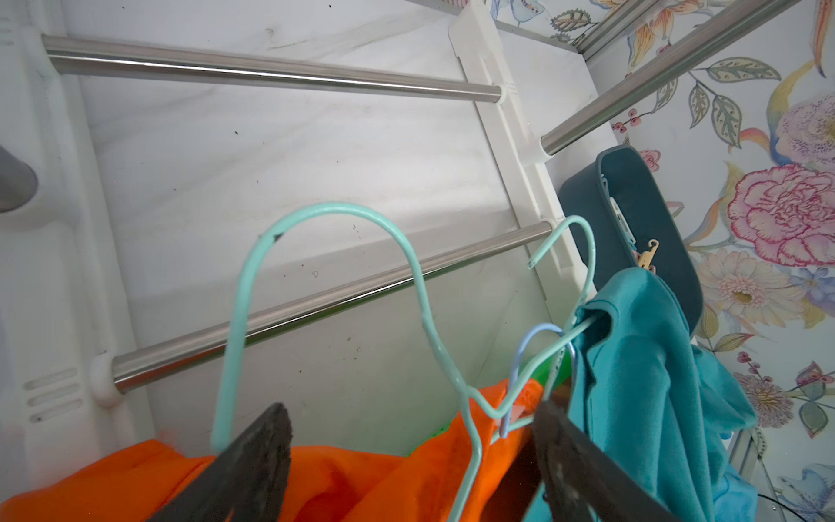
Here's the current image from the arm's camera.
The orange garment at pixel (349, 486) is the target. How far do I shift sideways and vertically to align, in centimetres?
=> Left by 2.1 cm / down by 2.0 cm
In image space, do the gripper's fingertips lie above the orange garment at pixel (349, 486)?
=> Yes
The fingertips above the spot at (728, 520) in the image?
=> Yes
